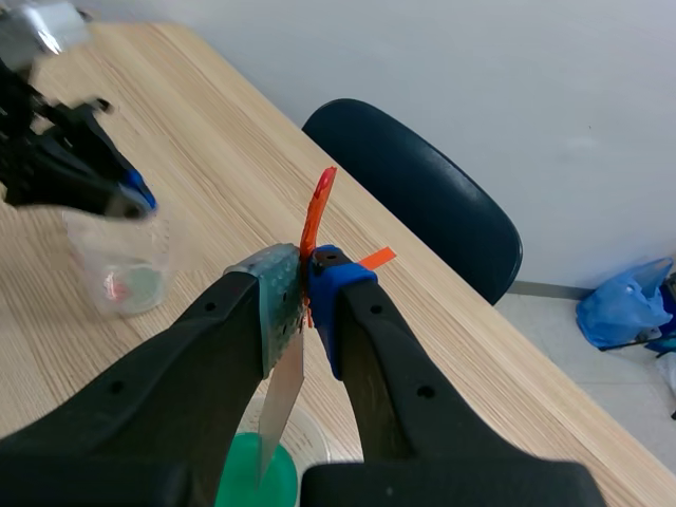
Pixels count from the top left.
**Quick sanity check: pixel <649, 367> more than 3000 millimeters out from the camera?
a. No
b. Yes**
a

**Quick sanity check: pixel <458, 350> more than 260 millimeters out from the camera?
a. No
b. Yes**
b

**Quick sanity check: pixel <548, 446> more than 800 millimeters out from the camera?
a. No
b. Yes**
a

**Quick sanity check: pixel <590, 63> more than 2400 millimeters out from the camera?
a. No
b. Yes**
a

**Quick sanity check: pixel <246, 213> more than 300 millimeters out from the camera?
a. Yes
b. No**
a

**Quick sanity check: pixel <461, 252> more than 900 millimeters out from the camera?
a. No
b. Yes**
a

